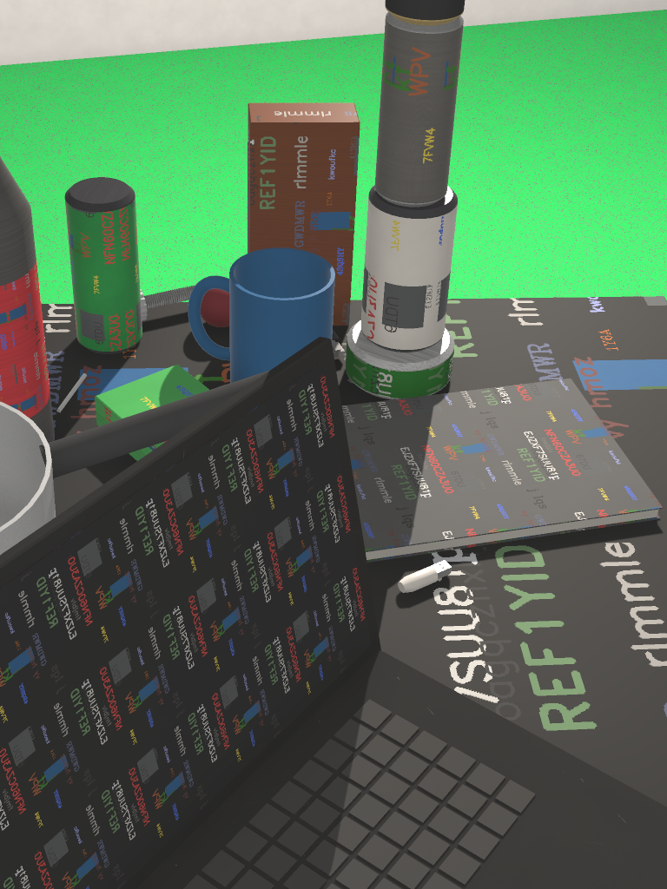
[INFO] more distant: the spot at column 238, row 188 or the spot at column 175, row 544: spot at column 238, row 188
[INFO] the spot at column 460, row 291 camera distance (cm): 302.2
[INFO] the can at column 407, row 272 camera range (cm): 100.2
